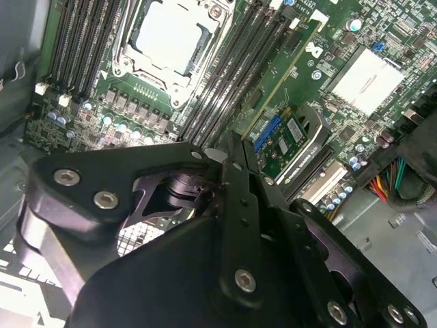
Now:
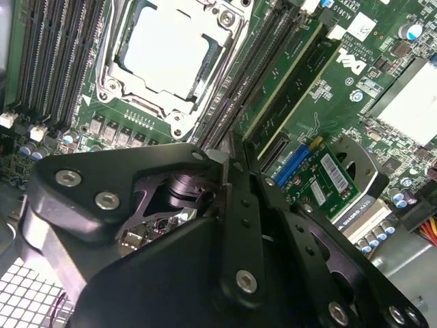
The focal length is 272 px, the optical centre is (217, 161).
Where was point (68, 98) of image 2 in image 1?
[89, 73]
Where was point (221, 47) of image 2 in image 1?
[211, 34]
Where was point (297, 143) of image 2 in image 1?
[271, 113]
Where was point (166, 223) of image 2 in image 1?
hidden
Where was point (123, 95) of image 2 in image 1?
[134, 70]
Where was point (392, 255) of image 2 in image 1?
[350, 211]
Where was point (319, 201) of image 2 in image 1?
[284, 151]
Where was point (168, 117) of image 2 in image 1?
[169, 90]
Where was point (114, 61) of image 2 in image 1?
[128, 43]
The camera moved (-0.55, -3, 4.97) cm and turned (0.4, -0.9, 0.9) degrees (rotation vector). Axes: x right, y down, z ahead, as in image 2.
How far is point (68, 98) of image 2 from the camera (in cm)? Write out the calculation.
In image 1: (89, 73)
Lens distortion: small
Corrected for the turn = (89, 73) rotated by (-0.4, 0.9, -0.9) degrees = (93, 78)
Disparity in x = 93 − 68 = 25 px
Pixels from centre = 93 − 217 = -124 px
Depth = (focal length × move right − pixels from centre × move ahead) / disparity = (272 × (-0.55) − (-124) × 4.97) / 25 = (-149.6 − (-616.28)) / 25 = 466.68 / 25 = 18.7 cm
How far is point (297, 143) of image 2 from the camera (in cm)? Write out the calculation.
In image 1: (271, 113)
Lens distortion: small
Corrected for the turn = (271, 113) rotated by (-0.4, 0.9, -0.9) degrees = (275, 114)
Disparity in y = 114 − 143 = -29 px
Pixels from centre = 114 − 161 = -47 px
Depth = (focal length × move down − pixels from centre × move ahead) / disparity = (272 × (-3) − (-47) × 4.97) / (-29) = (-816 − (-233.59)) / (-29) = -582.41 / (-29) = 20.1 cm
